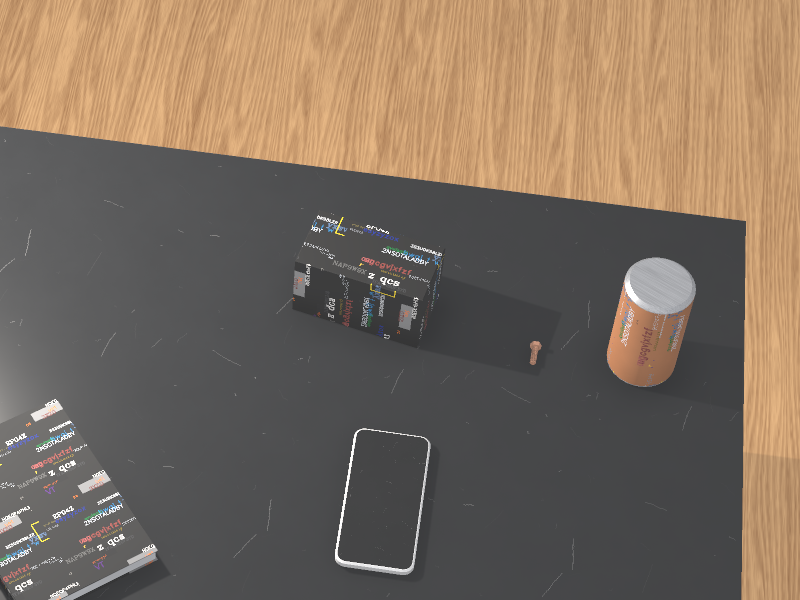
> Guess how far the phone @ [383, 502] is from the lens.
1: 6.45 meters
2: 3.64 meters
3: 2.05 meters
3
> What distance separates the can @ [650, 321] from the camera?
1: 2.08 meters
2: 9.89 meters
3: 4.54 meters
1
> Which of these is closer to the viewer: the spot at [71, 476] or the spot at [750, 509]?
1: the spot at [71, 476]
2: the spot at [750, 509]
1
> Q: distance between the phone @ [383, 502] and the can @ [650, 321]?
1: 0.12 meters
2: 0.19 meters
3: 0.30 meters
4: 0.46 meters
3
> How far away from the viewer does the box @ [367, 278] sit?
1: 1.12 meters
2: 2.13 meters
2
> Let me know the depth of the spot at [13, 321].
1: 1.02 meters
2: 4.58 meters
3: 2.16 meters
3
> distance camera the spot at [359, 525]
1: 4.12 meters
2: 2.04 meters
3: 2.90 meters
2
